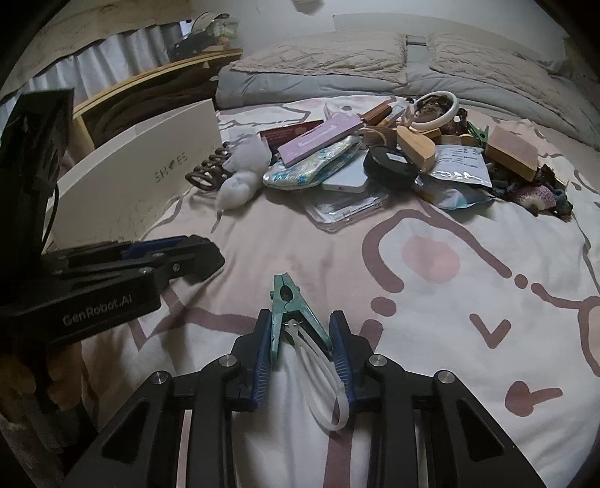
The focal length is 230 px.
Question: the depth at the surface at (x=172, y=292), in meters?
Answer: Approximately 0.160 m.

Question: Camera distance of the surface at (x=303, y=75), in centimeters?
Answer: Approximately 65.4 cm.

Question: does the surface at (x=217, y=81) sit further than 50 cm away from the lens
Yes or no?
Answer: Yes.

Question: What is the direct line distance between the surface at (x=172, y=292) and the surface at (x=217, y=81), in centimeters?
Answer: Approximately 100.4 cm.

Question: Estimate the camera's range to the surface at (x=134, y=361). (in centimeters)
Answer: Approximately 11.8 cm.

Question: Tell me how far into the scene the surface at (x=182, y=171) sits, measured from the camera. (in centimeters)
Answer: Approximately 28.4 cm.

